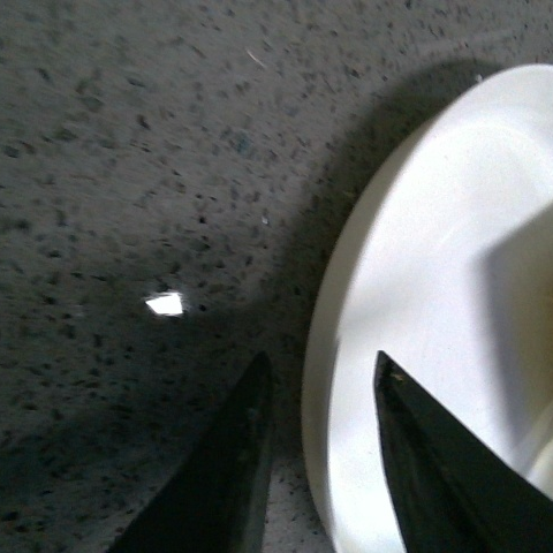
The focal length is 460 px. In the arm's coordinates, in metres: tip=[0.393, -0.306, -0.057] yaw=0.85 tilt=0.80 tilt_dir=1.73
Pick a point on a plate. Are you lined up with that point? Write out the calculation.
Plate: pixel (459, 241)
Where the gripper would land if lowered straight down: (316, 366)
Offset right in the image ≈ 0.060 m
Offset up in the image ≈ 0.035 m
Image right, in the arm's axes = (cos(yaw), sin(yaw)) = (cos(0.85), sin(0.85)) = (0.660, 0.751)
Image up, in the arm's axes = (-sin(yaw), cos(yaw)) = (-0.751, 0.660)
Move = offset right * image right + offset up * image up = 0.060 * (0.660, 0.751) + 0.035 * (-0.751, 0.660) = (0.013, 0.068) m
New position = tip + move = (0.393, -0.306) + (0.013, 0.068) = (0.406, -0.238) m
Distance to move = sqrt(0.013^2 + 0.068^2) = 0.069 m
Lined up (within 0.02 m)? 0.069 >= 0.02, so no
